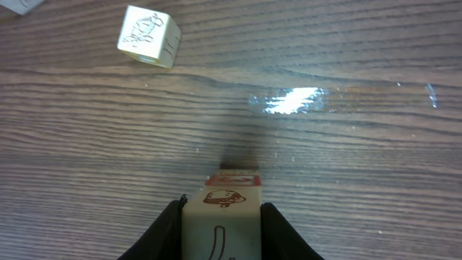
Measured at the fingertips, my distance to the cube located at (149, 36) is 125 millimetres.
